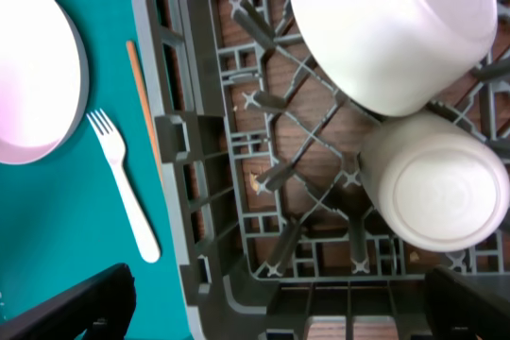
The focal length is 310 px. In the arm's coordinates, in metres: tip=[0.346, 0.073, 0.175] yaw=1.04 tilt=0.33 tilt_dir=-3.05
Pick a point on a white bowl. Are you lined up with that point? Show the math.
White bowl: pixel (32, 60)
Going straight down, the gripper lands at: (319, 177)
Error right in the picture ≈ -0.297 m
Error up in the picture ≈ 0.106 m
Picture right, in the arm's axes = (cos(yaw), sin(yaw)) = (cos(1.04), sin(1.04)) = (0.506, 0.862)
Picture up, in the arm's axes = (-sin(yaw), cos(yaw)) = (-0.862, 0.506)
Move = error right × picture right + error up × picture up = -0.297 × (0.506, 0.862) + 0.106 × (-0.862, 0.506) = (-0.242, -0.202) m
New position = tip + move = (0.346, 0.073) + (-0.242, -0.202) = (0.104, -0.129) m
Distance to move = √((-0.242)² + (-0.202)²) = 0.315 m
Lined up (within 0.02 m)? 0.315 ≥ 0.02, so no
